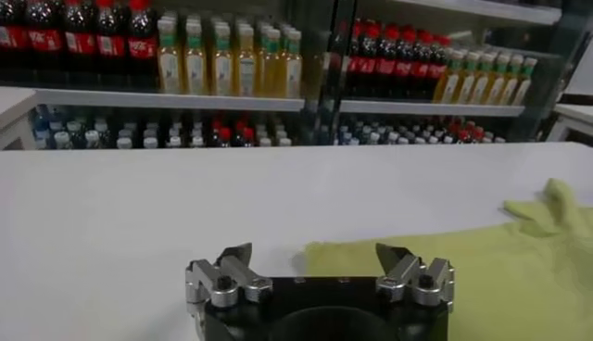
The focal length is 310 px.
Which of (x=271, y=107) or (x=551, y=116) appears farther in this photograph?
(x=551, y=116)

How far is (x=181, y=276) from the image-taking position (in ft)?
0.82

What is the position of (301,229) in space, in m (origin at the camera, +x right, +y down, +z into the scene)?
(0.005, 0.057, 0.323)

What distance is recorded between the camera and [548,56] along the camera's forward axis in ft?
3.90

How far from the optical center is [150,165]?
393 mm

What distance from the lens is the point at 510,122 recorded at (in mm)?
1358

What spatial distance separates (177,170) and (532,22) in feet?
5.04

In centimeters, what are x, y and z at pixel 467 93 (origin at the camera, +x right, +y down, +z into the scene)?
(66.5, -32.0, 118.2)

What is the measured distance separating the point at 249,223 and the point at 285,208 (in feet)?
0.16

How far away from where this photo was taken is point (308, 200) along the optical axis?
1.216ft

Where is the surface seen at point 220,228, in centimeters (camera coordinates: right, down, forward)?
(-7.6, 5.3, 30.9)

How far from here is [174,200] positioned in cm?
33.8

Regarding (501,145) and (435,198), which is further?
(501,145)

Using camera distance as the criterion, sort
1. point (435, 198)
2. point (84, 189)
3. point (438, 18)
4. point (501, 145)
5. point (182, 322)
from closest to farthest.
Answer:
point (182, 322)
point (84, 189)
point (435, 198)
point (501, 145)
point (438, 18)

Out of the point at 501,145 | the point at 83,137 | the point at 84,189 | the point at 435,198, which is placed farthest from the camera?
the point at 83,137

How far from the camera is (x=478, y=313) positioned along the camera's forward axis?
25.3cm

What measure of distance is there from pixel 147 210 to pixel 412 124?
129.2cm

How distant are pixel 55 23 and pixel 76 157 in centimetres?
58.1

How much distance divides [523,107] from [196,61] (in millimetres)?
1313

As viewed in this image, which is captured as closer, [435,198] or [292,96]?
[435,198]

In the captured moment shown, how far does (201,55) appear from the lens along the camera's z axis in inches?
33.75

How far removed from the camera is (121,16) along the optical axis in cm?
78.2

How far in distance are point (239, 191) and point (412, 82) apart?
3.103 feet
